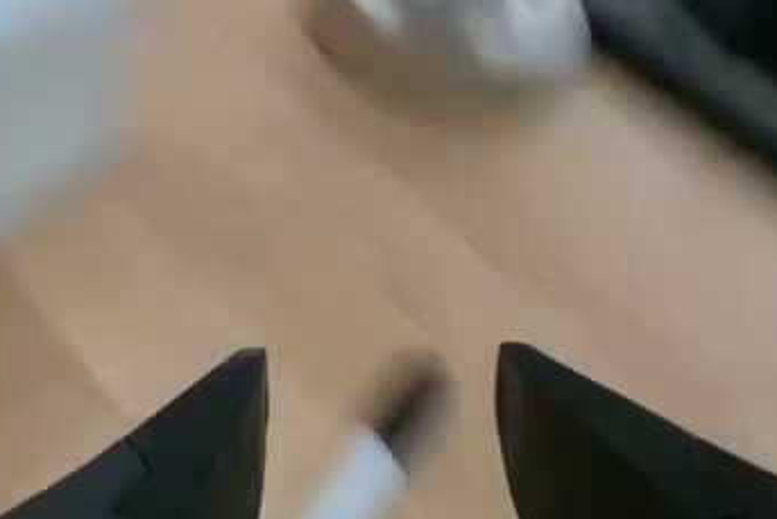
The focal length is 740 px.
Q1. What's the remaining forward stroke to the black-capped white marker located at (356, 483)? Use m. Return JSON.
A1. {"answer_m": 0.082}

